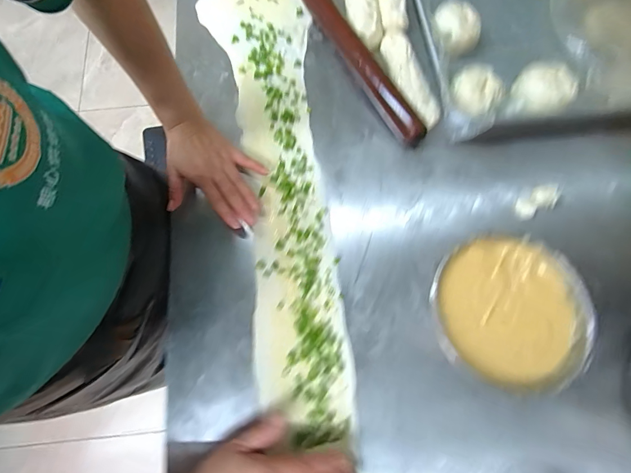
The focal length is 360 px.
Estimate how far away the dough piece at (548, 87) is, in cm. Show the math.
Opposite edges: (510, 88), (578, 88)
True size ≈ 9.8 cm
Apparent size = 578 − 510 = 68 px
Distance = focal length × true size / apparent size = 360 × 9.8 / 68 = 51.9 cm
